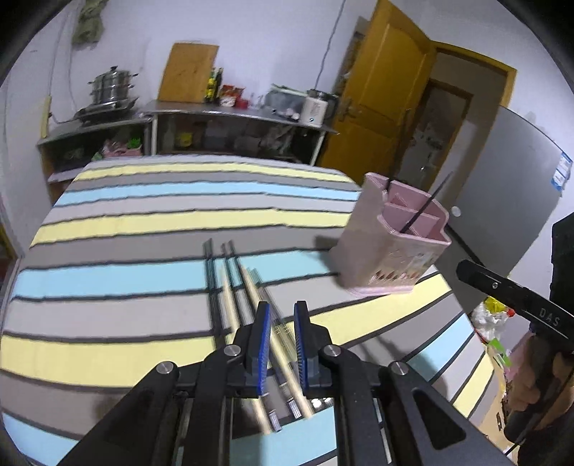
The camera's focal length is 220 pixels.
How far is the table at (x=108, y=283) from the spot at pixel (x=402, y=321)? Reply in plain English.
Close to 0.388 m.
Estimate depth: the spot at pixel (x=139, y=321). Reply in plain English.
Approximately 0.182 m.
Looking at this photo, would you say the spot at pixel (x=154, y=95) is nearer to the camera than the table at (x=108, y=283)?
No.
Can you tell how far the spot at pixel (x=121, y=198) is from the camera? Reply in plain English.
0.303 m or so.
